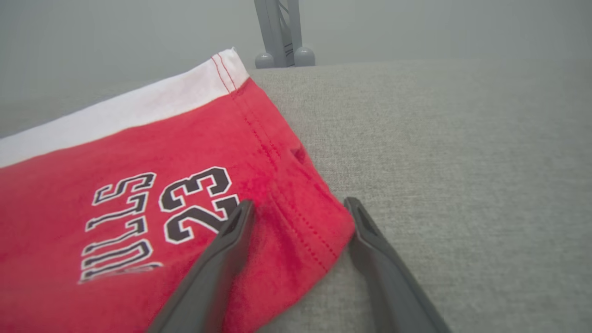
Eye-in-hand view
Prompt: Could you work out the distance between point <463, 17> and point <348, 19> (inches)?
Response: My estimate is 7 inches.

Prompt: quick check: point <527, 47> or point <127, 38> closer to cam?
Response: The closer one is point <527, 47>.

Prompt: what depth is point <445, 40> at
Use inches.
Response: Roughly 15 inches from the viewpoint.

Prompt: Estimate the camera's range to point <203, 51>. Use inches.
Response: The depth is 18 inches.

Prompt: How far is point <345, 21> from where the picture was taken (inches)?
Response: Estimated at 15 inches.

